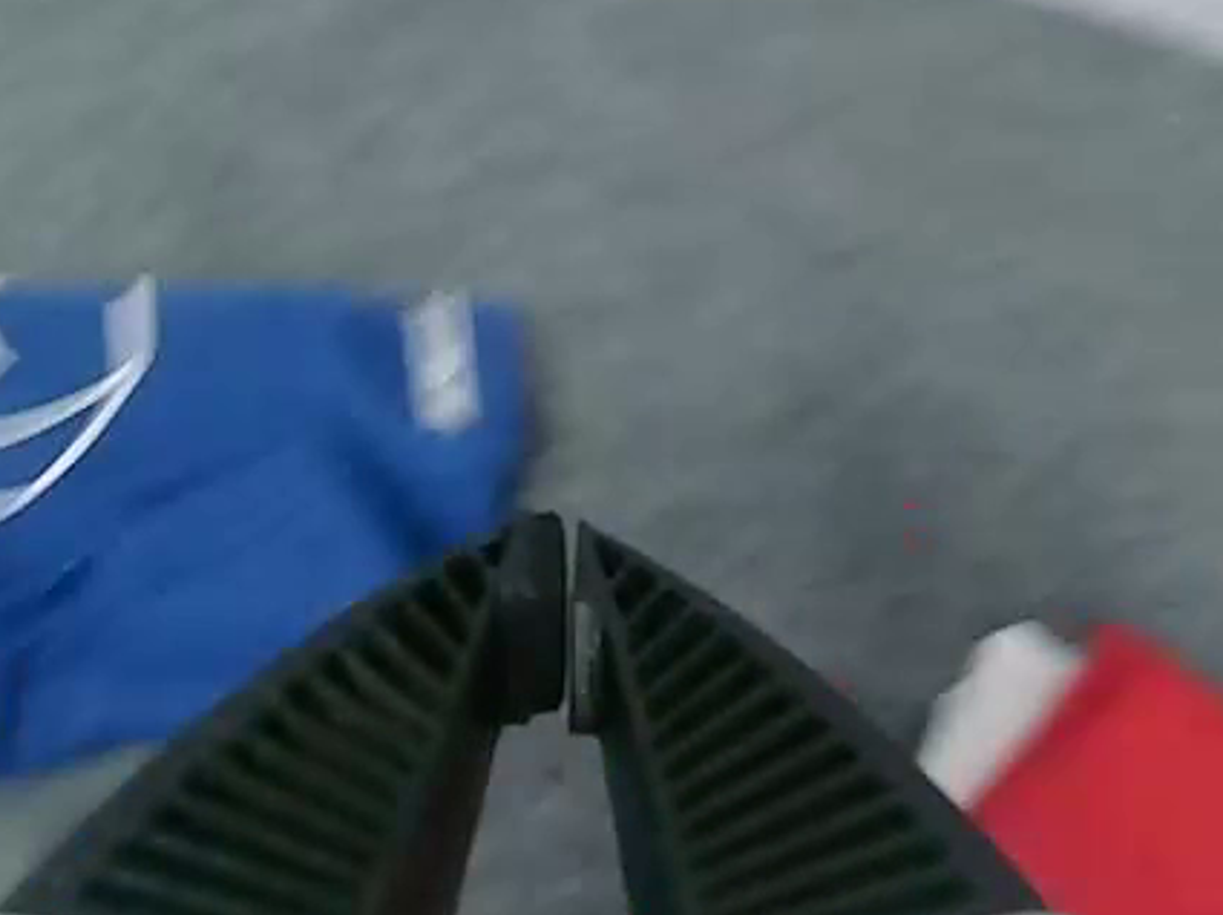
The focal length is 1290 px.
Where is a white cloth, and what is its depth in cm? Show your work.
Position in the image: (1002, 700)
Edge pixels: (956, 680), (1032, 737)
Span in pixels = sqrt((1032 - 956)**2 + (737 - 680)**2) = 95 px
Actual span ~ 2.6 cm
Depth = focal length * actual span / span in pixels = 1290 * 2.6 / 95 = 35.3 cm
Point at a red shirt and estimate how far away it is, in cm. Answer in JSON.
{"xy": [1204, 841], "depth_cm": 31.8}
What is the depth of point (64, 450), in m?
0.344
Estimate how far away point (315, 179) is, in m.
0.401
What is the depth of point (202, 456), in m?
0.350
